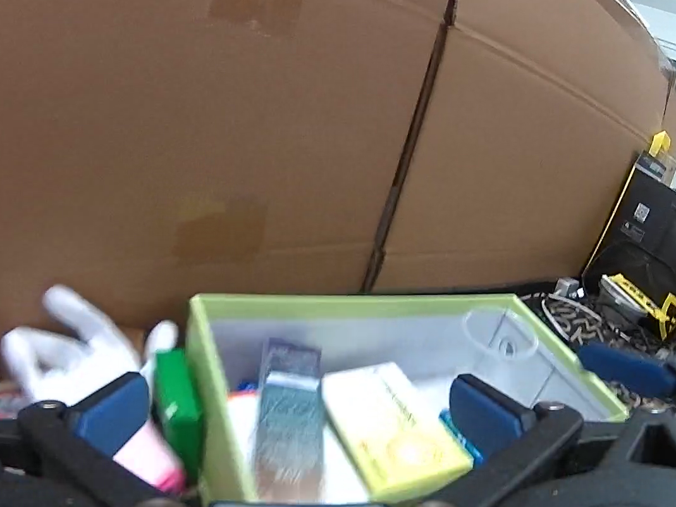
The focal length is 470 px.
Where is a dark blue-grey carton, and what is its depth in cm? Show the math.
Position in the image: (287, 409)
Opposite edges: (256, 420), (325, 422)
Size in the image = √((325 − 256)² + (422 − 420)²) = 69 px
Physical size ≈ 4.0 cm
Depth = focal length × physical size / size in the image = 470 × 4.0 / 69 = 27.2 cm
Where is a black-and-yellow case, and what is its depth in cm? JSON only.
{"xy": [663, 244], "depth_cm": 62.0}
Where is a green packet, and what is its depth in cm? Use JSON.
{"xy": [178, 409], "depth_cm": 25.3}
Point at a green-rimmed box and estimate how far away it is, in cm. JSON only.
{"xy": [606, 400], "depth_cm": 29.1}
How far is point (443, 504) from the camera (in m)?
0.061
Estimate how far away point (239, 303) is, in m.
0.312
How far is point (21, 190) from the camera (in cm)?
25.4
